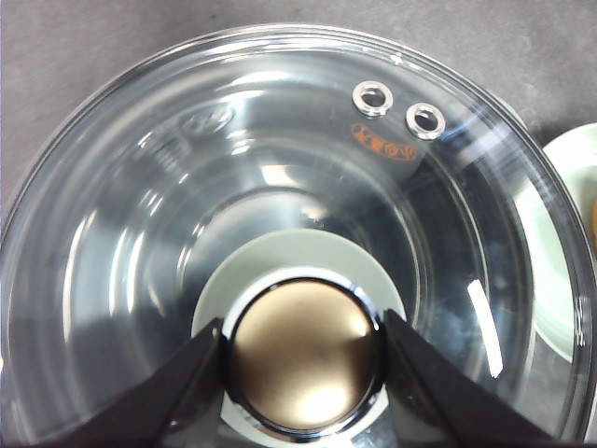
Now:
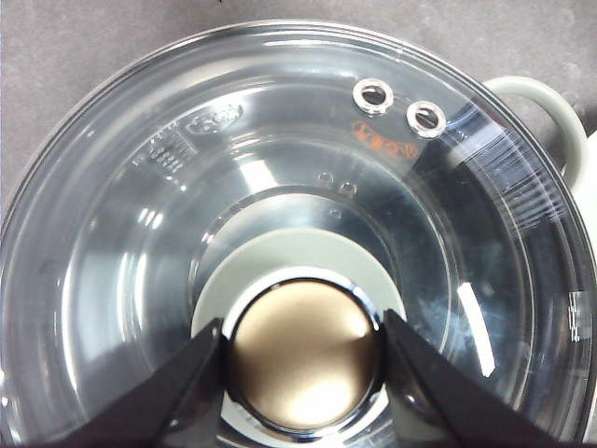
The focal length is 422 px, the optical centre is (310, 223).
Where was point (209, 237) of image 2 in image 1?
[200, 229]
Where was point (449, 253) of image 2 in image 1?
[419, 243]
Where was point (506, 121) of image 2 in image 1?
moved
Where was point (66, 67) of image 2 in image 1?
[66, 72]
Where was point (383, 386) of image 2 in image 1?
moved
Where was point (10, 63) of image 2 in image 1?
[12, 67]
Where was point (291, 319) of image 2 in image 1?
moved
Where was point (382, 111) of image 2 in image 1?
moved
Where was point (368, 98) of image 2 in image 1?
moved
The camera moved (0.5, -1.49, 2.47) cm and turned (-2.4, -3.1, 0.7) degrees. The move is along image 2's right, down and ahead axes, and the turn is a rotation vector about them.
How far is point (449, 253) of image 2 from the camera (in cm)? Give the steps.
Same point in image 1: (419, 243)
Lens distortion: small
Without the rotation = (419, 243) rotated by (2.4, 3.1, -0.7) degrees = (444, 224)
Shift in y = 224 - 253 = -29 px
Pixels from centre = 224 - 223 = 1 px
Depth = (focal length × move down - pixels from centre × move ahead) / shift = (422 × (-1.49) - 1 × 2.47) / (-29) = (-628.78 - 2.47) / (-29) = -631.25 / (-29) = 21.8 cm
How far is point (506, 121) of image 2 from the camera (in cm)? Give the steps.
Same point in image 1: it moved, so can't triangulate
Depth ≈ 17.8 cm
